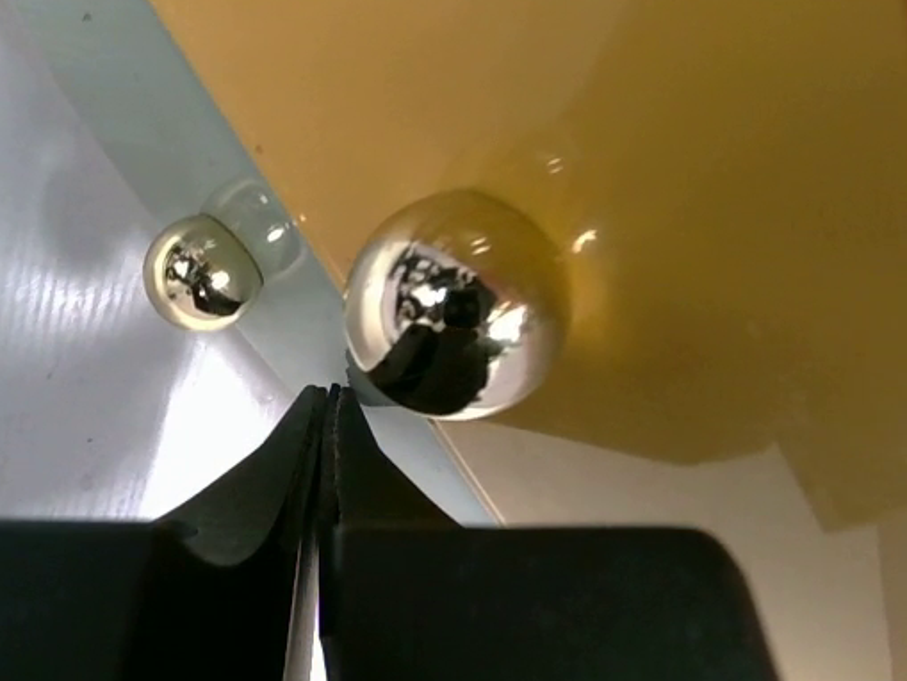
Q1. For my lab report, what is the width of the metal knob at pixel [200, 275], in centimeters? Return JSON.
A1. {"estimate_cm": 2.1}

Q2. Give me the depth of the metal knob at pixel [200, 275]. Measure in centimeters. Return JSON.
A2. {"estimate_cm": 12.7}

